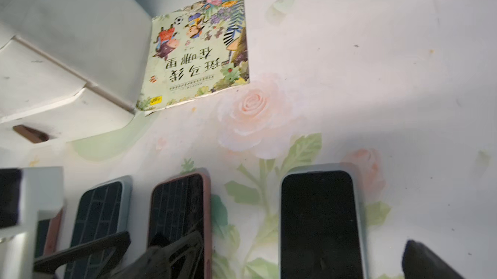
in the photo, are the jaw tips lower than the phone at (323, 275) no
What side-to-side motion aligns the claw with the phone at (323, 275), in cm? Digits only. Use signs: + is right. 3.7
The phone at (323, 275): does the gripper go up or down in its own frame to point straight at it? down
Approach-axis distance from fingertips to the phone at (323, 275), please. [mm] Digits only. 69
